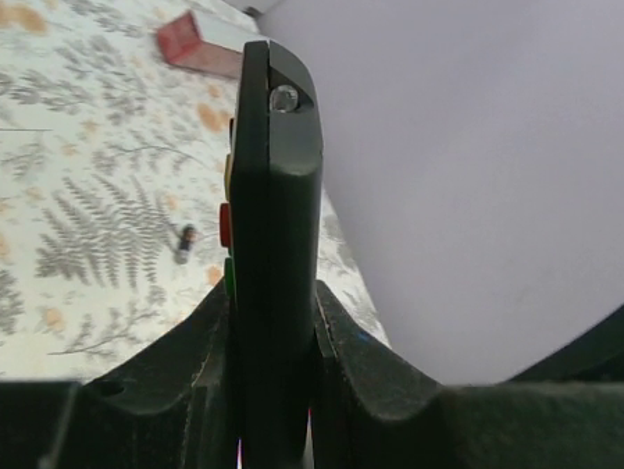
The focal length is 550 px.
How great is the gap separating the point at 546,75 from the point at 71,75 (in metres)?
0.597

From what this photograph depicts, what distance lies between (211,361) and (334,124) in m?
0.814

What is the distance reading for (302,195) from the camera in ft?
0.241

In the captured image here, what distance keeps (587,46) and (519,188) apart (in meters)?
0.199

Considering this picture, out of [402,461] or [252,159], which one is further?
[252,159]

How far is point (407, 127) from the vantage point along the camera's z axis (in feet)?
2.697

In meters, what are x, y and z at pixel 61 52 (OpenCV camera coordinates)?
(-0.215, -0.157, 0.452)

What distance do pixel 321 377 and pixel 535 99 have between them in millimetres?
754

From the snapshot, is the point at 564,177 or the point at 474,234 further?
the point at 474,234

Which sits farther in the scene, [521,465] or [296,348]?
[296,348]

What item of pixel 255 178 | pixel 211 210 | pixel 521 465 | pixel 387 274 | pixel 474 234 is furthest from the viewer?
pixel 387 274

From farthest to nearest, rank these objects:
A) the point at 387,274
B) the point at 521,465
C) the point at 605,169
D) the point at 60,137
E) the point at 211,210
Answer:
the point at 387,274 → the point at 605,169 → the point at 211,210 → the point at 60,137 → the point at 521,465

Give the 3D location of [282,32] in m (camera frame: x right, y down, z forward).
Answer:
(-0.050, -0.342, 0.917)

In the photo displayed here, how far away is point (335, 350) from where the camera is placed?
94 mm

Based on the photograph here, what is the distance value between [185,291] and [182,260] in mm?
29

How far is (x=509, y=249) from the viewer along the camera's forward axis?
76.1 centimetres

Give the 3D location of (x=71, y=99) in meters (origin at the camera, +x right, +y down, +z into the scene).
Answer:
(-0.200, -0.112, 0.438)

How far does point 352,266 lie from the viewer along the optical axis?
79.3 cm

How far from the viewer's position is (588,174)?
2.349 ft

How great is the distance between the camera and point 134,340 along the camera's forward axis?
39.0cm

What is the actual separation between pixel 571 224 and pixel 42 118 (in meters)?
0.638

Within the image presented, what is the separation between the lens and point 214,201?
1.828ft

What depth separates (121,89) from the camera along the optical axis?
0.501 metres
